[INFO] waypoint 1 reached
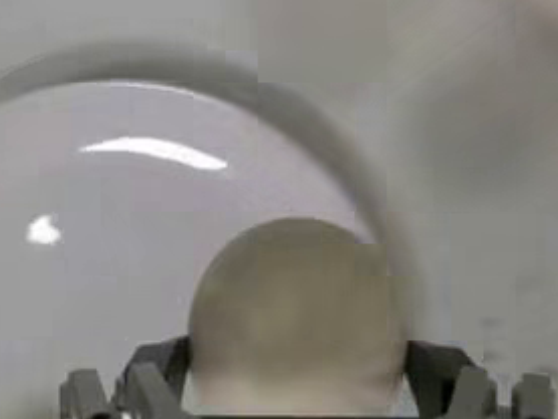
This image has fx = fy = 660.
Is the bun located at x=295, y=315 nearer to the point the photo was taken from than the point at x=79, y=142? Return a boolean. True
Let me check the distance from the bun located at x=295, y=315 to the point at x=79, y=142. About 21.2 cm.
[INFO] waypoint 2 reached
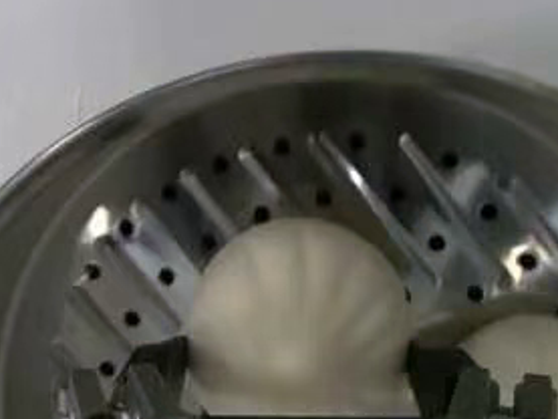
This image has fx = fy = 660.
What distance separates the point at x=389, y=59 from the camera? About 17.6 cm.
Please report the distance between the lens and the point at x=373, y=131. About 24.9 cm.
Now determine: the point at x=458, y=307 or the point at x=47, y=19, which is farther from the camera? The point at x=47, y=19.
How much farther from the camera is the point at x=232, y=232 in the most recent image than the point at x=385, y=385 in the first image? 4.2 cm.
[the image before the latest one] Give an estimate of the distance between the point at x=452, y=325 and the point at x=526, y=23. About 19.0 cm.
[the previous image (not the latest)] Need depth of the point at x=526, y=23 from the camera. About 39.8 cm.
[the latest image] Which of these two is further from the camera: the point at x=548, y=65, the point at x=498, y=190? The point at x=548, y=65.
